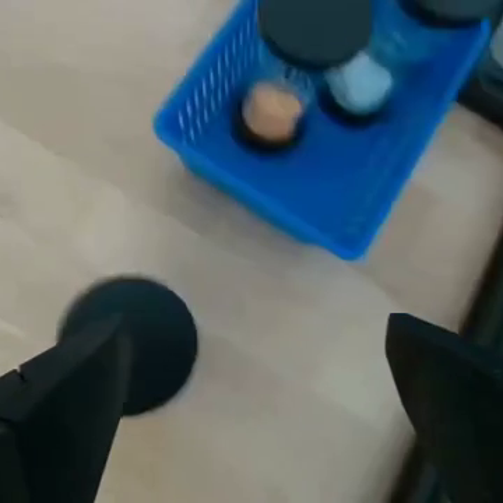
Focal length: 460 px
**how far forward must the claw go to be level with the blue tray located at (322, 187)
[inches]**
6.7 in

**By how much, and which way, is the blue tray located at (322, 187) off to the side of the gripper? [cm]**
5.3 cm to the right

